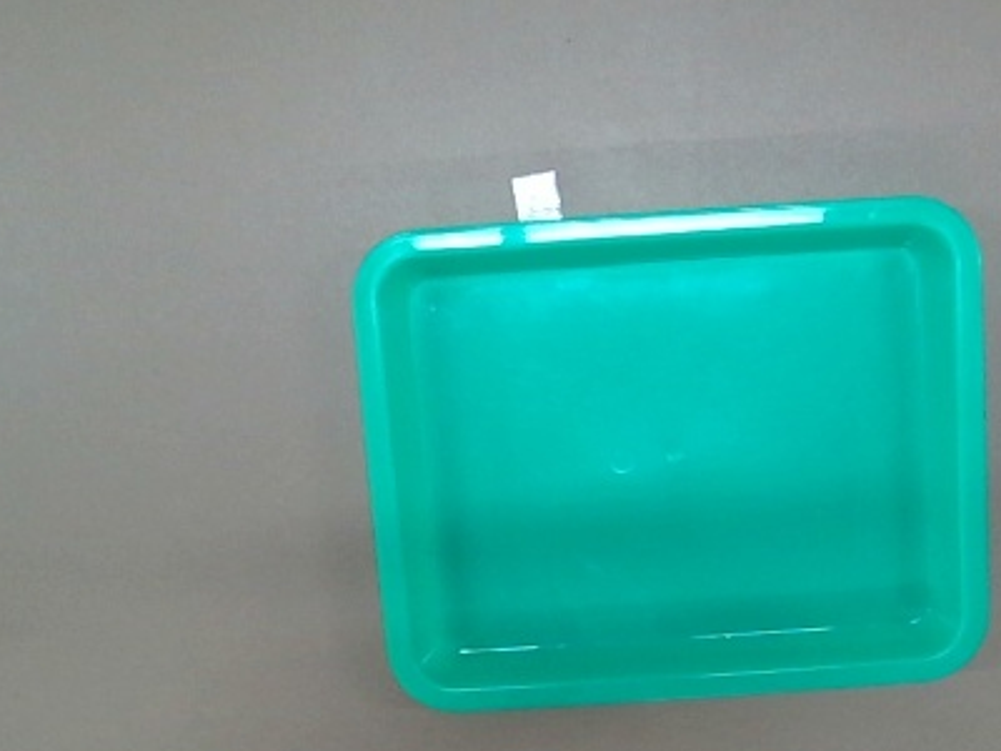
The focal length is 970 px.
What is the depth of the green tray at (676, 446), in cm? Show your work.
True size ≈ 32.9 cm
Edges: (370, 475), (982, 435)
Size in the image = sqrt((982 - 370)^2 + (475 - 435)^2) = 613 px
Distance from the camera = focal length * true size / size in the image = 970 * 32.9 / 613 = 52.1 cm
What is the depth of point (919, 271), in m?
0.533
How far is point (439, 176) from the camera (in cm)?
53.0
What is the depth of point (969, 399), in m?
0.518
